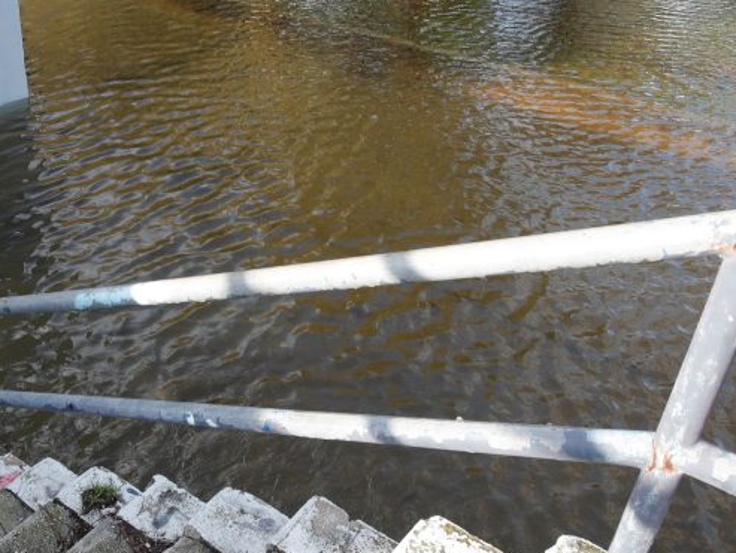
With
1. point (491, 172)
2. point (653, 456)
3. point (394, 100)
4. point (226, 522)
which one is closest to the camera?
point (653, 456)

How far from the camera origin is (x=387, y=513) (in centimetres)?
473

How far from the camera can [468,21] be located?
13710 mm

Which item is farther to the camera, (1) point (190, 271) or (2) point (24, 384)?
(1) point (190, 271)

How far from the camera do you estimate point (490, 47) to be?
1258 cm

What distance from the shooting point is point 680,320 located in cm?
663

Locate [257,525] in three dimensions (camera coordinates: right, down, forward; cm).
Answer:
(-39, 86, 289)

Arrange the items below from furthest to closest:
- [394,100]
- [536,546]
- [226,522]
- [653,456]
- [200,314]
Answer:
[394,100] → [200,314] → [536,546] → [226,522] → [653,456]

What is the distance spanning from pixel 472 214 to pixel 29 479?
498 cm

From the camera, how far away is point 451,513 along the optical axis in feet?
15.5

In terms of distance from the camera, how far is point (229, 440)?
500 cm

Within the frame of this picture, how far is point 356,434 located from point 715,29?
1370 cm

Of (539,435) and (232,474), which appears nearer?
(539,435)

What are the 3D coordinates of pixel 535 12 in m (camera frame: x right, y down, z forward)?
(2.71, -4.42, 14.38)

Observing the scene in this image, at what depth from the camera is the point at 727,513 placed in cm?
495

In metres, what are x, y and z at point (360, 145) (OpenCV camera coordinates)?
(-0.12, -1.41, 9.02)

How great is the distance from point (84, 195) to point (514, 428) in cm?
657

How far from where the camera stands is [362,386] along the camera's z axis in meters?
5.64

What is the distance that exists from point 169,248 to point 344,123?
3.37m

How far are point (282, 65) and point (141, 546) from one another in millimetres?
8910

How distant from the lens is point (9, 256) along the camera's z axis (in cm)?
655

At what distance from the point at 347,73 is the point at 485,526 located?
7581mm
